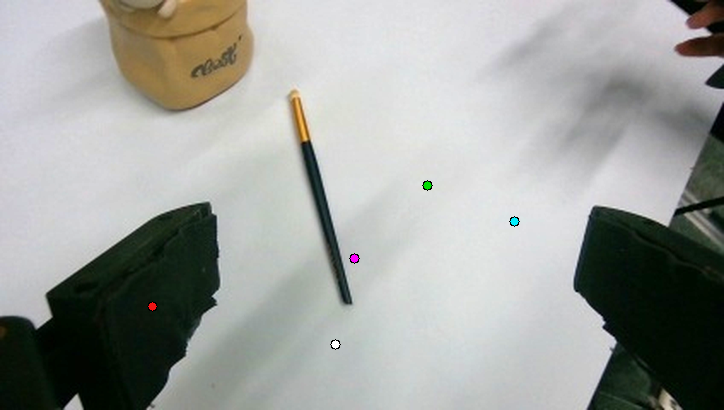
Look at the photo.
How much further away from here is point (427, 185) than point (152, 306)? 19.6 cm
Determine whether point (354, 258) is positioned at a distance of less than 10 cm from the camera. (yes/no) no
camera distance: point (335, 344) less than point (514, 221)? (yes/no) yes
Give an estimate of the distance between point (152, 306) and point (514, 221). 24.9 cm
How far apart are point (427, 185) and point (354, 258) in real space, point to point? 7.7 cm
